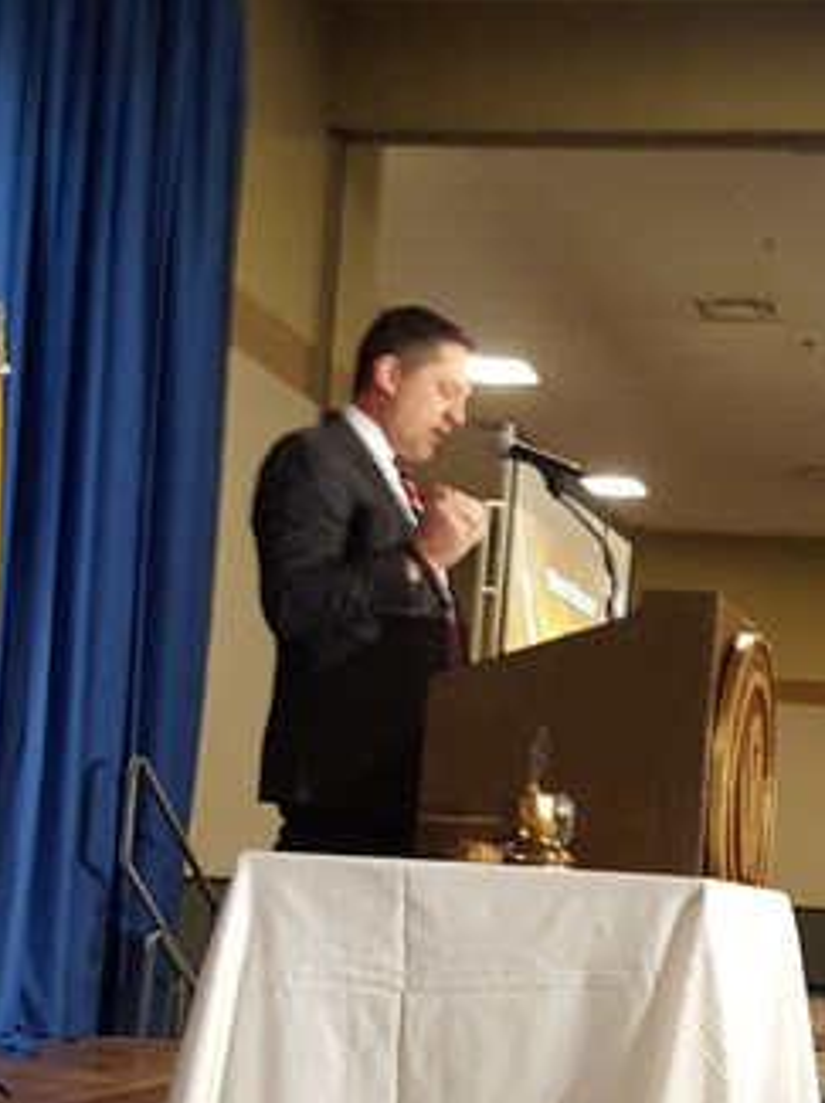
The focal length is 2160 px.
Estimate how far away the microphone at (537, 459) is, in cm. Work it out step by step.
Opposite edges: (500, 438), (582, 485)
Physical size across the view ≈ 9.0 cm
Size in the image = sqrt((582 - 500)^2 + (485 - 438)^2) = 95 px
Distance = focal length * physical size / size in the image = 2160 * 9.0 / 95 = 204.6 cm
